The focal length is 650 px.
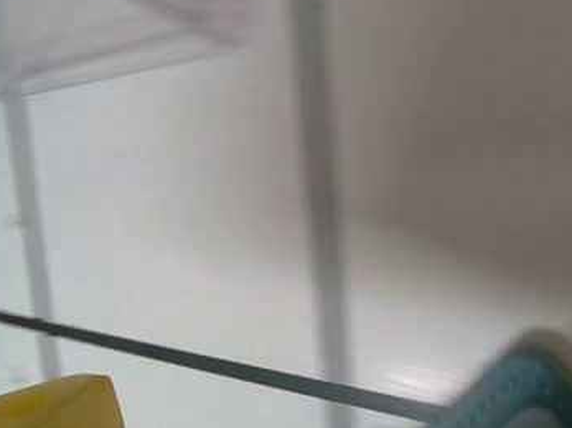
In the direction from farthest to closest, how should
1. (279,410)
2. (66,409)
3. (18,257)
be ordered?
(18,257) → (279,410) → (66,409)

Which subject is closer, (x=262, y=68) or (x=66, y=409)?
(x=66, y=409)

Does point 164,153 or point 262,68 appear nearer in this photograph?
point 262,68

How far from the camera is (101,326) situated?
17.8 centimetres

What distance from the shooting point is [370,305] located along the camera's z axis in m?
0.123

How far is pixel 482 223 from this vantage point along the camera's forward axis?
0.105m

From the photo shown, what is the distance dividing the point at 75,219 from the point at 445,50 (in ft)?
0.367

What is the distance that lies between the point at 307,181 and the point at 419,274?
0.093 ft

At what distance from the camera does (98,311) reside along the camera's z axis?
0.178 metres

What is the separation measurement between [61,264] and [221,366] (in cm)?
5.9

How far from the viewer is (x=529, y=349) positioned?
0.104 m

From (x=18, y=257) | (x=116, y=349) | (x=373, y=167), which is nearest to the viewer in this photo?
(x=373, y=167)

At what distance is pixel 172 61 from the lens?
14.3cm

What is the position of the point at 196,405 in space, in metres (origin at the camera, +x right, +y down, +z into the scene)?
(-0.020, 0.045, 0.160)

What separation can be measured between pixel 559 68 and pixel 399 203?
3.6 cm

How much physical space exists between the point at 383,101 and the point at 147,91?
61 millimetres

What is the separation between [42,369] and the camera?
200 millimetres

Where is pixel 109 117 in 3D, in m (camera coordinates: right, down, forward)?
(-0.041, -0.023, 0.160)

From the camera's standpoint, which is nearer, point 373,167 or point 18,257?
point 373,167

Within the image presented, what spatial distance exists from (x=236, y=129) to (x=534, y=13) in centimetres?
6.5

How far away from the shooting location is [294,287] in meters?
0.134

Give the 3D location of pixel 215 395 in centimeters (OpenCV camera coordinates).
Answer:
(-1.6, 4.1, 15.6)

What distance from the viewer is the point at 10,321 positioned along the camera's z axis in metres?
0.207
